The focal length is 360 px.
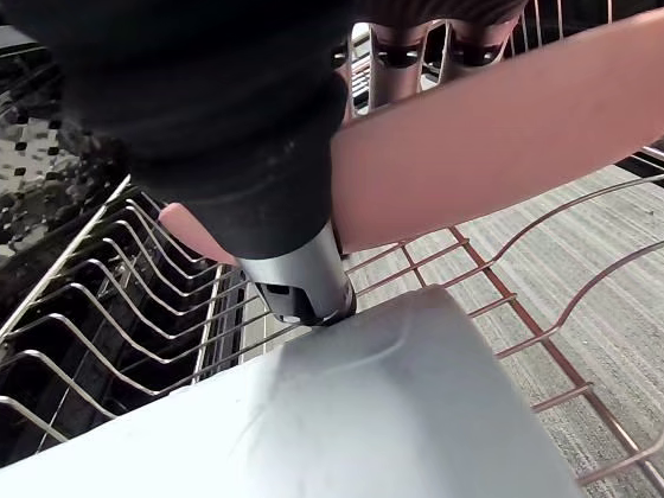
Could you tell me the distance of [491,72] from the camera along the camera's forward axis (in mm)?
69

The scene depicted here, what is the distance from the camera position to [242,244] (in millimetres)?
70

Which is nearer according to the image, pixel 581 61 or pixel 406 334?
pixel 581 61

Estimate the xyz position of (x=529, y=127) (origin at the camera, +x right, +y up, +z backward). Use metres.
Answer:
(0.041, 0.025, -0.077)

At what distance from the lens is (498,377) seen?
0.309 feet

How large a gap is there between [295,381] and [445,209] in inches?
2.51

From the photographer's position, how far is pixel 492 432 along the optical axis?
0.280ft

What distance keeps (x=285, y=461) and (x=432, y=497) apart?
3.6cm

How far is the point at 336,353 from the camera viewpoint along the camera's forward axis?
10.6cm

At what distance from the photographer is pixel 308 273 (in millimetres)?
83

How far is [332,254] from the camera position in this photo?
0.09m

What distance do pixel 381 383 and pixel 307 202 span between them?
0.193ft

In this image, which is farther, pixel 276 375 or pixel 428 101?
pixel 276 375

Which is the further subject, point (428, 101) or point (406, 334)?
point (406, 334)

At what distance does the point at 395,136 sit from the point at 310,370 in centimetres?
6.8

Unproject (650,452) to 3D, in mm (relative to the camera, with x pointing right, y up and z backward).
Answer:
(109, -70, -120)

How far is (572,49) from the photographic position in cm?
6.2

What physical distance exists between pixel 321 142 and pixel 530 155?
0.171 ft

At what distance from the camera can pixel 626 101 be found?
0.07 m

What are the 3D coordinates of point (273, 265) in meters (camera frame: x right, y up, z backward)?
(-0.013, -0.004, -0.077)

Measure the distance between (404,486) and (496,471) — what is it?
2.1cm
